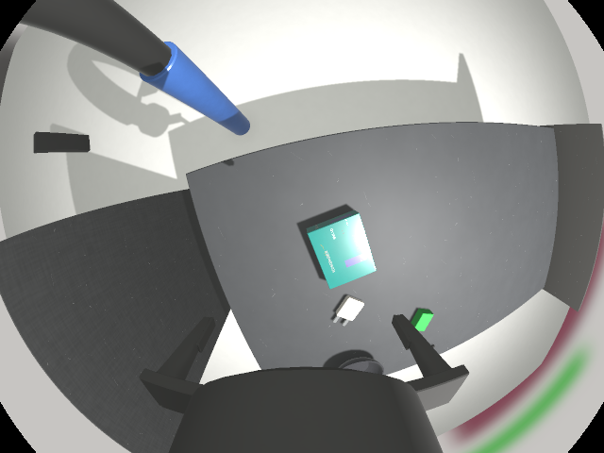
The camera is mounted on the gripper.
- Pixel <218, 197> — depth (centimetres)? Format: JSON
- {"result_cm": 33.7}
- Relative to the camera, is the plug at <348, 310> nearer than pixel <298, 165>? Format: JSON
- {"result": false}
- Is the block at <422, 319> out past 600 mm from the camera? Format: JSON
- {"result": false}
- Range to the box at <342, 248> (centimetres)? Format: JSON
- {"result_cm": 33.2}
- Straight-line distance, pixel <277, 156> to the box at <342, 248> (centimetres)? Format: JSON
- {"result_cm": 17.5}
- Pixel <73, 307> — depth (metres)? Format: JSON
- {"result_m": 0.225}
